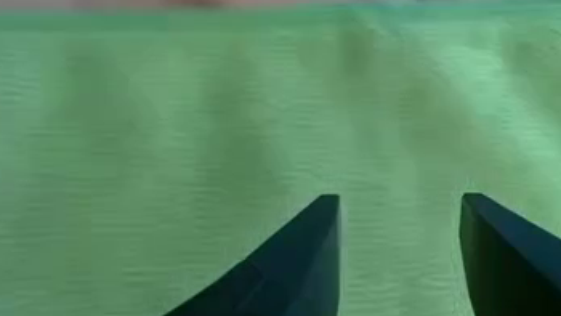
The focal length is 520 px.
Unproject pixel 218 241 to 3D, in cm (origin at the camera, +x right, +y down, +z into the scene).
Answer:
(-1.5, 2.1, 13.7)

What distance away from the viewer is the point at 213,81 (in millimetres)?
147

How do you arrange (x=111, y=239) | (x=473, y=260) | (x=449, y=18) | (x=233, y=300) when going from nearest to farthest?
(x=233, y=300) < (x=473, y=260) < (x=111, y=239) < (x=449, y=18)

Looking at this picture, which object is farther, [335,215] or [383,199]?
[383,199]

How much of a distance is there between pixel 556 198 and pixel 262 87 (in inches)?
3.60

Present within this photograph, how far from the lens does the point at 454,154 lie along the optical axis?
0.145 meters

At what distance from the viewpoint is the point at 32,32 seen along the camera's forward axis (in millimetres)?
148

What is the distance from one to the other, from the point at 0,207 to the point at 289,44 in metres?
0.084

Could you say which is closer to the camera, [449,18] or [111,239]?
[111,239]

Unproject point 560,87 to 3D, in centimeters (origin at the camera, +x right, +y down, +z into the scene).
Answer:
(8.8, -2.2, 15.2)

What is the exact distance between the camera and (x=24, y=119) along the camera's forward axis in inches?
5.60

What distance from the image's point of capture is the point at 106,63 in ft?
0.482

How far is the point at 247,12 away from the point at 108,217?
68 millimetres

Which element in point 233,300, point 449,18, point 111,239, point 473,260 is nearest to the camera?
point 233,300

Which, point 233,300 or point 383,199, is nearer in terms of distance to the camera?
point 233,300

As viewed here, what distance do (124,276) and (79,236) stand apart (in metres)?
0.015

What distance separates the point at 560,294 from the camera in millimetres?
62

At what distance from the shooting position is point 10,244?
0.134 meters

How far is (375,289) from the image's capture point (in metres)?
0.135

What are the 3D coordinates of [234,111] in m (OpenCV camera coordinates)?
(-0.012, -0.013, 0.145)

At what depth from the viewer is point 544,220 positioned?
14.1 centimetres

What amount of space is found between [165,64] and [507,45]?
0.103 meters
